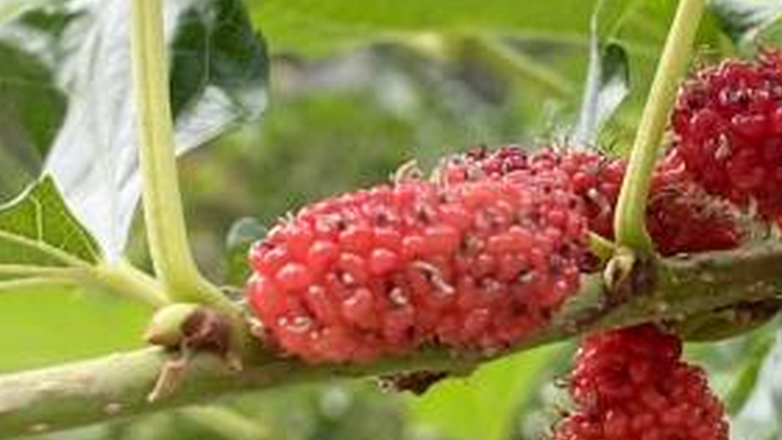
Query: Tell me how wide the unripe mulberry at [418, 268] is. Give it in cm. Round it.
Result: 1 cm.
Query: Give me the depth of the unripe mulberry at [418, 268]. Give it in cm. Round it.
Result: 20 cm.
